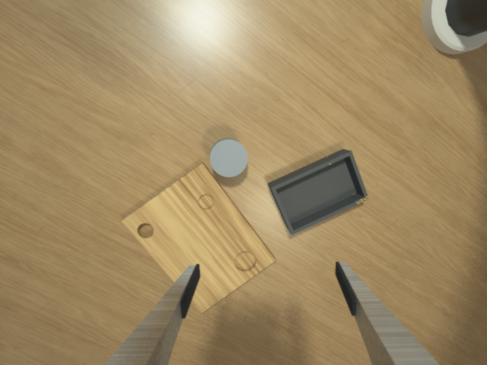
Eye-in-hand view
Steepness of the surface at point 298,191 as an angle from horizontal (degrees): 0
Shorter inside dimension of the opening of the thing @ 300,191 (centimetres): 5.4
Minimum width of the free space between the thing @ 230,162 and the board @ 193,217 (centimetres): 0.8
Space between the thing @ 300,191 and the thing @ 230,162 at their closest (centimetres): 3.8
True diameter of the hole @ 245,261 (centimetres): 2.6
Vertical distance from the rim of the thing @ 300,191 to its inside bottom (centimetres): 2.2
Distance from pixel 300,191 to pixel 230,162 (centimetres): 10.1
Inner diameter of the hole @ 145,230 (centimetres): 1.8
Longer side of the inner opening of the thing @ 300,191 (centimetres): 9.3
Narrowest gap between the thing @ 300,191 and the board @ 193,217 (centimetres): 3.4
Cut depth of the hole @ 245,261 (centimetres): 0.6
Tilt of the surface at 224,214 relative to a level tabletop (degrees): 0
